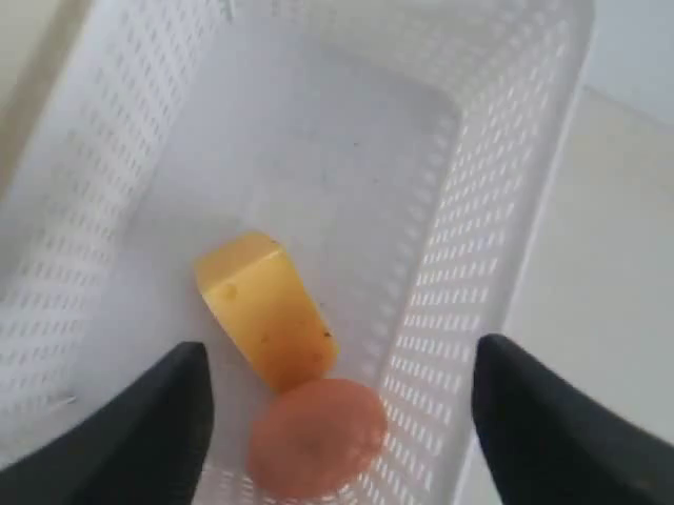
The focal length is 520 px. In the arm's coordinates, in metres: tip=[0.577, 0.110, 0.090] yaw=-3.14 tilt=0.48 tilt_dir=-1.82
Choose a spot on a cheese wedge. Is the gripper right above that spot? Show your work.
Cheese wedge: pixel (263, 309)
Where the gripper would land: (305, 339)
Offset right in the image ≈ -0.017 m
Offset up in the image ≈ 0.012 m
Image right, in the arm's axes = (cos(yaw), sin(yaw)) = (cos(-3.14), sin(-3.14)) = (-1.000, -0.002)
Image up, in the arm's axes = (-sin(yaw), cos(yaw)) = (0.002, -1.000)
Move = offset right * image right + offset up * image up = -0.017 * (-1.000, -0.002) + 0.012 * (0.002, -1.000) = (0.017, -0.012) m
Target = tip + move = (0.577, 0.110) + (0.017, -0.012) = (0.594, 0.098) m
Length of the move = sqrt(0.017^2 + (-0.012)^2) = 0.021 m
Lined up (within 0.02 m)? 0.021 >= 0.02, so no
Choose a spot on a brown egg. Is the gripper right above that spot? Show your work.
Brown egg: pixel (316, 438)
Where the gripper would land: (305, 339)
Offset right in the image ≈ 0.003 m
Offset up in the image ≈ -0.034 m
Image right, in the arm's axes = (cos(yaw), sin(yaw)) = (cos(-3.14), sin(-3.14)) = (-1.000, -0.002)
Image up, in the arm's axes = (-sin(yaw), cos(yaw)) = (0.002, -1.000)
Move = offset right * image right + offset up * image up = 0.003 * (-1.000, -0.002) + (-0.034) * (0.002, -1.000) = (-0.003, 0.034) m
Target = tip + move = (0.577, 0.110) + (-0.003, 0.034) = (0.574, 0.144) m
Length of the move = sqrt((-0.003)^2 + 0.034^2) = 0.034 m
Lined up (within 0.02 m)? 0.034 >= 0.02, so no
